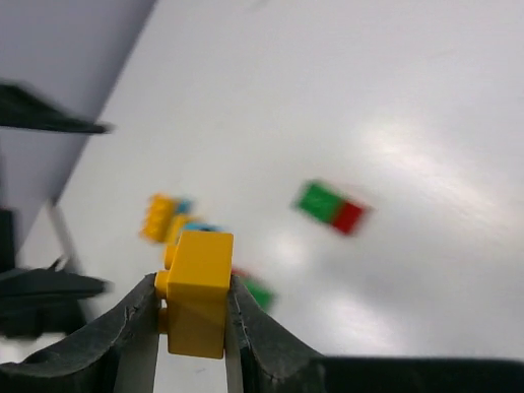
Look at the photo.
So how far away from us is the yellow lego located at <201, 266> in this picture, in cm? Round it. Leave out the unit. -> 13
